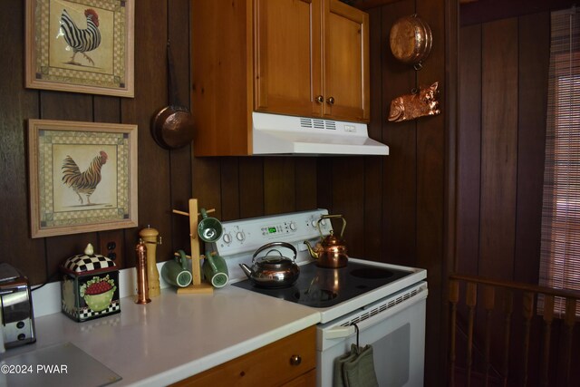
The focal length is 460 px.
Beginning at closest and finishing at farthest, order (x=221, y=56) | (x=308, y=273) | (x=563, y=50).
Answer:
(x=221, y=56) → (x=308, y=273) → (x=563, y=50)

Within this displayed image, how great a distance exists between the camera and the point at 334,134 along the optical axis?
6.84ft

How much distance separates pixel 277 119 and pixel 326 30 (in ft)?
1.67

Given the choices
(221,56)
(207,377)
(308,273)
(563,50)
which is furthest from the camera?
(563,50)

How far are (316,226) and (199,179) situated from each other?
0.72 m

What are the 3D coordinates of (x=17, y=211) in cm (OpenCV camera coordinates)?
(-85, 6, 145)

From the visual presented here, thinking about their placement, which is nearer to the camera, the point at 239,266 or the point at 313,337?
the point at 313,337

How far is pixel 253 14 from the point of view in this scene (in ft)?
5.55

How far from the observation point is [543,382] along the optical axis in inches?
76.0

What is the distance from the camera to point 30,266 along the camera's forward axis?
1.48 m

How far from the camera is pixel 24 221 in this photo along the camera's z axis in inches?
57.6

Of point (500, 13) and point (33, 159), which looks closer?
point (33, 159)

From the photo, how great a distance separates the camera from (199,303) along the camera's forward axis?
1642 mm

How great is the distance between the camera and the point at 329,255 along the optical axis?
2156 millimetres

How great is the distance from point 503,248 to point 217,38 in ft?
6.85

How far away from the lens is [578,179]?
2.47 meters

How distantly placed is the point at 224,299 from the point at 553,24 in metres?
2.28

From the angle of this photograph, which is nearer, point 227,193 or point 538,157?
point 227,193

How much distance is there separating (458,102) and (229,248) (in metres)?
1.21

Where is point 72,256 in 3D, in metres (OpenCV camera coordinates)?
(-0.73, 0.21, 1.55)

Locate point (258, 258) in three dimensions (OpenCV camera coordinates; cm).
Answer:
(-13, 27, 194)

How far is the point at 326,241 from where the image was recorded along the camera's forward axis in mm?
2182

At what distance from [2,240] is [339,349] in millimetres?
1142
